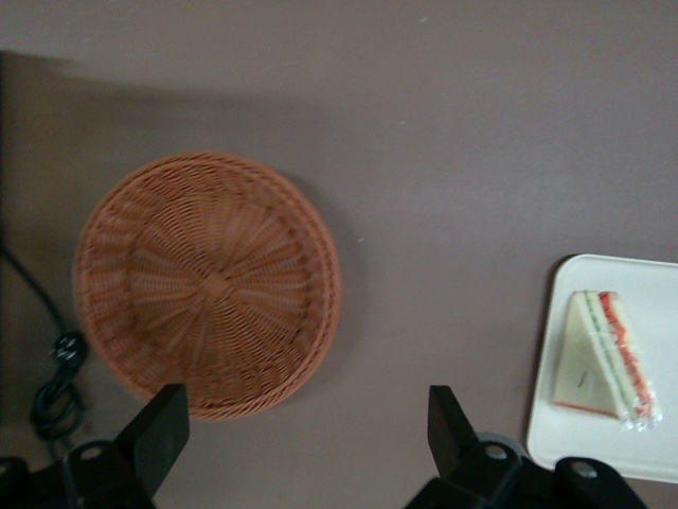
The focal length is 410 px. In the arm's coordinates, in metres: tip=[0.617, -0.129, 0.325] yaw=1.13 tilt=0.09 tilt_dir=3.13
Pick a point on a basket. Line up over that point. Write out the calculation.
Basket: pixel (208, 285)
Spot straight below the gripper: (339, 289)
Gap right in the image ≈ -0.155 m
Gap up in the image ≈ -0.001 m
Image right, in the arm's axes = (cos(yaw), sin(yaw)) = (cos(1.13), sin(1.13)) = (0.427, 0.904)
Image up, in the arm's axes = (-sin(yaw), cos(yaw)) = (-0.904, 0.427)
Move = gap right * image right + gap up * image up = -0.155 * (0.427, 0.904) + (-0.001) * (-0.904, 0.427) = (-0.065, -0.141) m
Goal = tip + move = (0.617, -0.129) + (-0.065, -0.141) = (0.552, -0.270) m
Length of the move = sqrt((-0.065)^2 + (-0.141)^2) = 0.155 m
Lined up already (within 0.02 m)? 0.155 >= 0.02, so no
